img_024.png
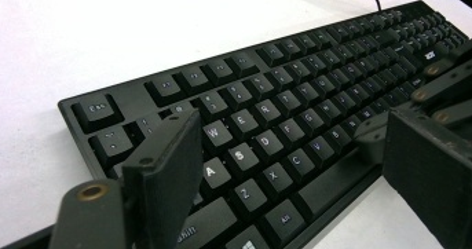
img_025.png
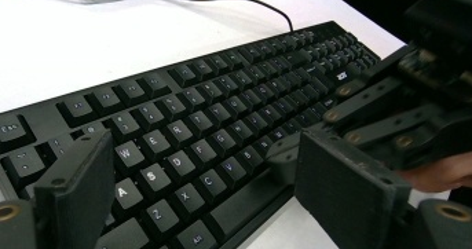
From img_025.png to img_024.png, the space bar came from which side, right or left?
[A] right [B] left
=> [B]
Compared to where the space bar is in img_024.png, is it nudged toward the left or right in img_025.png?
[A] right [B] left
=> [B]
